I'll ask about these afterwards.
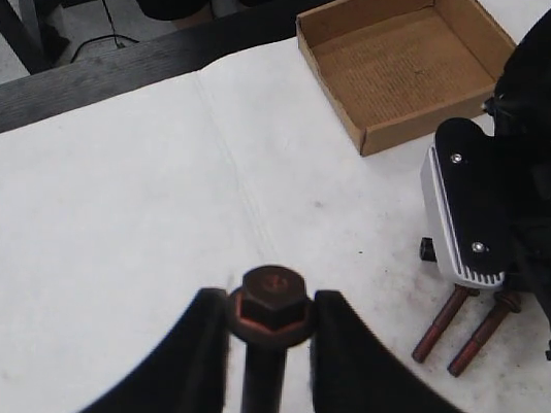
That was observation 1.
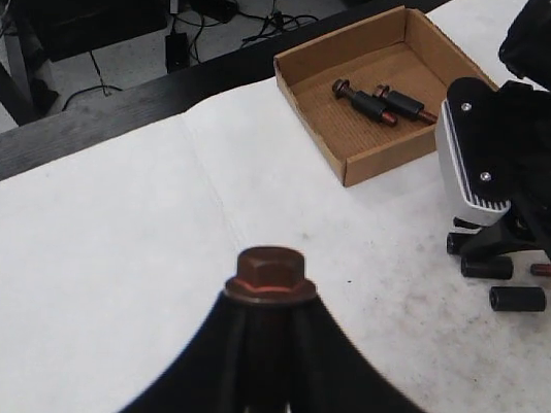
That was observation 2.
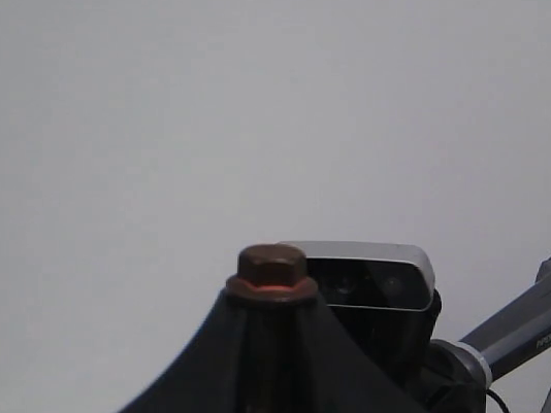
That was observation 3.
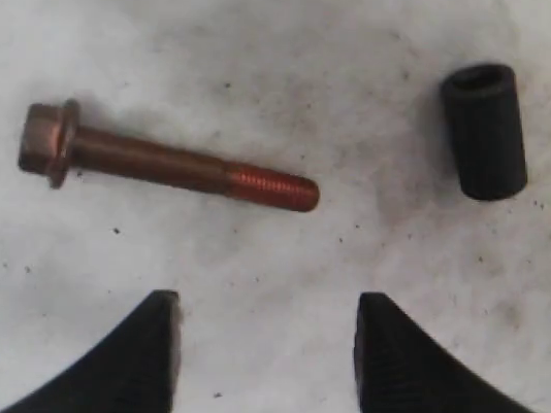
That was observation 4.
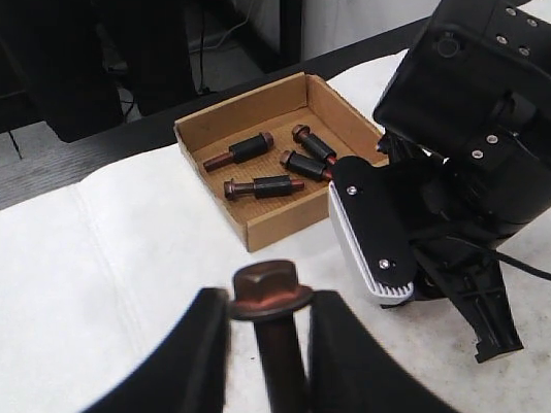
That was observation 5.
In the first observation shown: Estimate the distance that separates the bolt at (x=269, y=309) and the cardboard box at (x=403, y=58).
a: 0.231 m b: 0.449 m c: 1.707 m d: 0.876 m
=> b
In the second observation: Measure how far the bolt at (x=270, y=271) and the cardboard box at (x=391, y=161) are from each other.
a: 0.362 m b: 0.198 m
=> a
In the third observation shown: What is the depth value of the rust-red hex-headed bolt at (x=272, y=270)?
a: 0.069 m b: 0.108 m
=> b
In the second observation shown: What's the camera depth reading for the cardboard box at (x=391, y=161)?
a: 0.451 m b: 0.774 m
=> a
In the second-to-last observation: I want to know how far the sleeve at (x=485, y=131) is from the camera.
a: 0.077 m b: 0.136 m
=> b
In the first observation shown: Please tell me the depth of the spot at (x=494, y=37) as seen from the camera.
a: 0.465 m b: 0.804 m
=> a
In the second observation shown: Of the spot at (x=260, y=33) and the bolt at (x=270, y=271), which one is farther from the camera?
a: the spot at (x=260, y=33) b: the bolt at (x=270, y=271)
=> a
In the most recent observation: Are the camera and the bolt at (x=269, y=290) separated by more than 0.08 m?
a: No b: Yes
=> b
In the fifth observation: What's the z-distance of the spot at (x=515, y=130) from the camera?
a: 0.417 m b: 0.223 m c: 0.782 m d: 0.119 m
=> b
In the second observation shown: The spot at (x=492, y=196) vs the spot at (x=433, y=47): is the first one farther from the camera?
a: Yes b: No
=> b
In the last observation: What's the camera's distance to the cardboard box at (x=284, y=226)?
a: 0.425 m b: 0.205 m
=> a
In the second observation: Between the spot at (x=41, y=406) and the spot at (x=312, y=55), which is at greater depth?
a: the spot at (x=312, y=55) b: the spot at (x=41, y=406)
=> a
